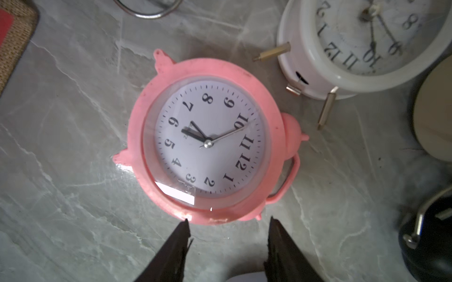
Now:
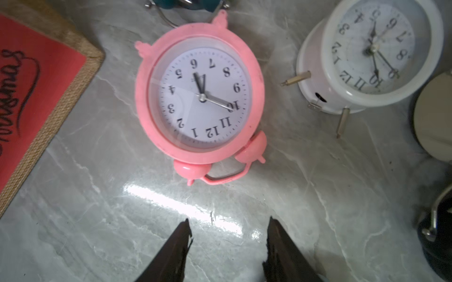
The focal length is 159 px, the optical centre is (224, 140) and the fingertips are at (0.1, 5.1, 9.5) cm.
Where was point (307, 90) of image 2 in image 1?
[287, 67]
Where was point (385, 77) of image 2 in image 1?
[384, 53]
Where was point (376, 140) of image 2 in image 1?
[365, 132]
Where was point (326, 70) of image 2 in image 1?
[307, 45]
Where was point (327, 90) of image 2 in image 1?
[309, 70]
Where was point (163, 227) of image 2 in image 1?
[123, 219]
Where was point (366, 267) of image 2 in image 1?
[339, 267]
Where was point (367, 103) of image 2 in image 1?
[358, 88]
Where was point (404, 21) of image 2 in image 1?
out of view
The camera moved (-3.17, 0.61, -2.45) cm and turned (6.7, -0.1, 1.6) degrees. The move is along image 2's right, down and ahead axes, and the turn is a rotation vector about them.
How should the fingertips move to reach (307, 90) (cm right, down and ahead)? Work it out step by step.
Same point in image 1: (287, 67)
Lens distortion: small
With the camera's turn undone = (287, 67) rotated by (-6.7, 0.1, -1.6) degrees = (283, 87)
Shift in x = 283 − 307 = -24 px
Pixels from centre = 283 − 224 = 59 px
Depth = (focal length × move right − pixels from centre × move ahead) / shift = (159 × (-3.17) − 59 × (-2.45)) / (-24) = (-504.03 − (-144.55)) / (-24) = -359.48 / (-24) = 15.0 cm
Right of the camera ≈ 7.8 cm
Down from the camera ≈ -4.4 cm
From the fingertips = (right, down, depth) − fingertips = (7.8, -4.4, 15.0) − (0.1, 5.1, 9.5) = (7.7, -9.5, 5.5) cm
If I closed now, would that point be between the fingertips? no
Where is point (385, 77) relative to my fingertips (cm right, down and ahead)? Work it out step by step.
Same point in image 1: (384, 53)
Lens distortion: small
With the camera's turn undone = (384, 53) rotated by (-6.7, 0.1, -1.6) degrees = (374, 72)
Shift in x = 374 − 385 = -11 px
Pixels from centre = 374 − 224 = 150 px
Depth = (focal length × move right − pixels from centre × move ahead) / shift = (159 × (-3.17) − 150 × (-2.45)) / (-11) = (-504.03 − (-367.5)) / (-11) = -136.53 / (-11) = 12.4 cm
Right of the camera ≈ 12.6 cm
Down from the camera ≈ -4.6 cm
From the fingertips = (right, down, depth) − fingertips = (12.6, -4.6, 12.4) − (0.1, 5.1, 9.5) = (12.5, -9.7, 2.9) cm
If I closed now, would that point be between the fingertips? no
